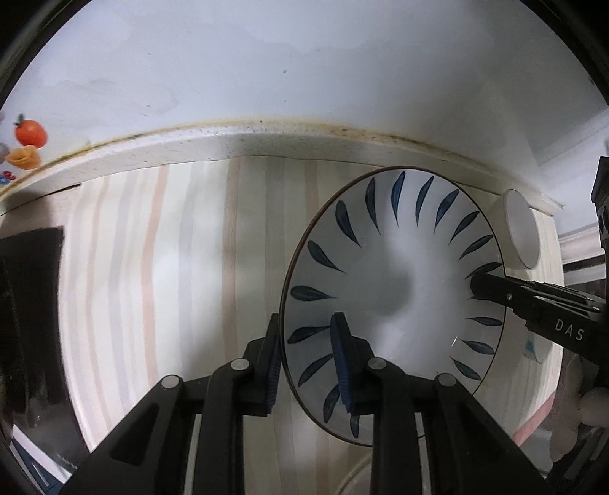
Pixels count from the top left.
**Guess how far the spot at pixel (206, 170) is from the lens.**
~8.2 inches

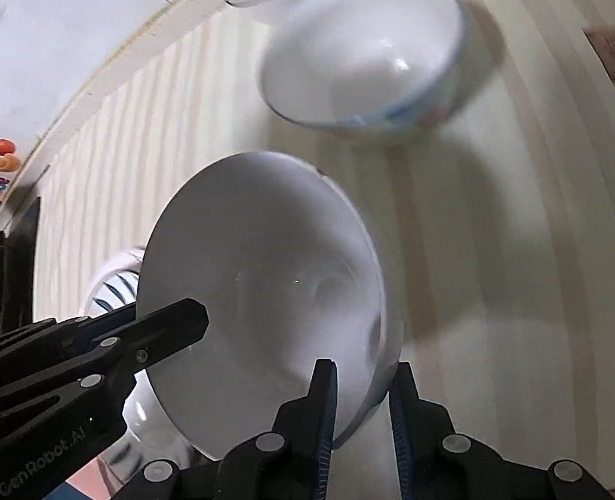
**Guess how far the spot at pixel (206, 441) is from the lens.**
~5.1 inches

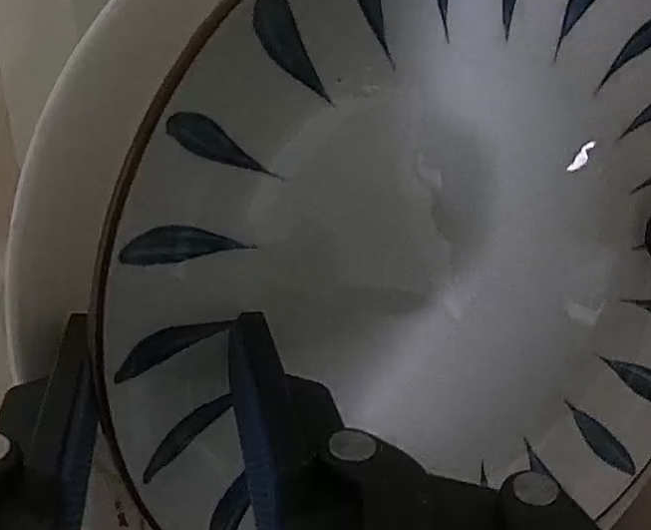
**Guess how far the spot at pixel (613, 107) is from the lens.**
~5.8 inches

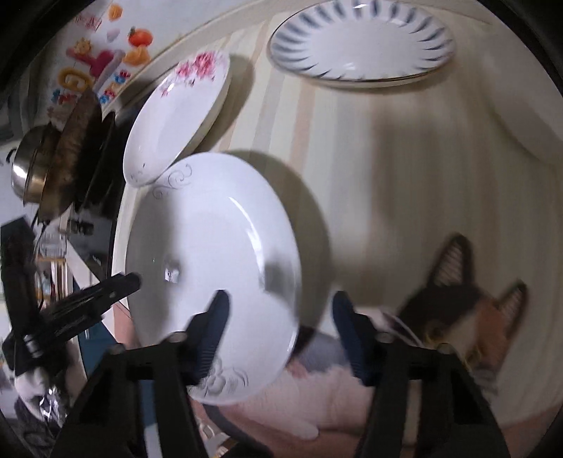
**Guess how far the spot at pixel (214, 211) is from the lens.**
~7.2 inches

